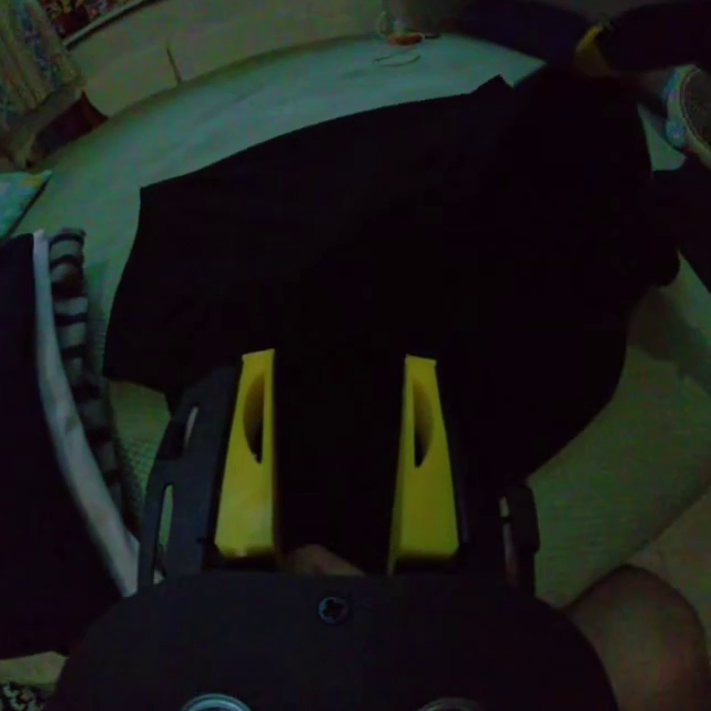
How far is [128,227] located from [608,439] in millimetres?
669

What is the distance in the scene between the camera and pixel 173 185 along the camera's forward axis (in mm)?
351

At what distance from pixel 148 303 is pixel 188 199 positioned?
0.512ft

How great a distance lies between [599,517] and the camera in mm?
184

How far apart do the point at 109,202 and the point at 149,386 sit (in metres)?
0.491

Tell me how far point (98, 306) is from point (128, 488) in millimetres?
249

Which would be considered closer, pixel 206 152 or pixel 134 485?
pixel 134 485

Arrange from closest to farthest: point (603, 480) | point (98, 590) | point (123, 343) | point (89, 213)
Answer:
point (98, 590) < point (603, 480) < point (123, 343) < point (89, 213)

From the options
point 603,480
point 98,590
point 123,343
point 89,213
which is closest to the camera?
point 98,590

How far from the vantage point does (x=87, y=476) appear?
179mm

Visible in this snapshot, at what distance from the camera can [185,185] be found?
351 millimetres

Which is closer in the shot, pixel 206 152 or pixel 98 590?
pixel 98 590

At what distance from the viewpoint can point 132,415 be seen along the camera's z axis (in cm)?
25.9

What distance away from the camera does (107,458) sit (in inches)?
8.54

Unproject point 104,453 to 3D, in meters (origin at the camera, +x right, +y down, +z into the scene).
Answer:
(-0.228, 0.086, 0.217)

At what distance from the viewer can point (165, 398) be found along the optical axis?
0.262 metres

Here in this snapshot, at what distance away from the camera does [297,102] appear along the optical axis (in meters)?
0.564

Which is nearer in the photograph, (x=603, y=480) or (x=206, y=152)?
(x=603, y=480)

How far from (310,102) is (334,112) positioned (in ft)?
0.366

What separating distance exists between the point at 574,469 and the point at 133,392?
41.1cm

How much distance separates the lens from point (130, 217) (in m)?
0.410

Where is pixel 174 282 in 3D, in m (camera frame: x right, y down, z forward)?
(-0.197, -0.083, 0.302)

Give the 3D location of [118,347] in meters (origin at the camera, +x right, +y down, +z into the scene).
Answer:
(-0.255, -0.012, 0.276)
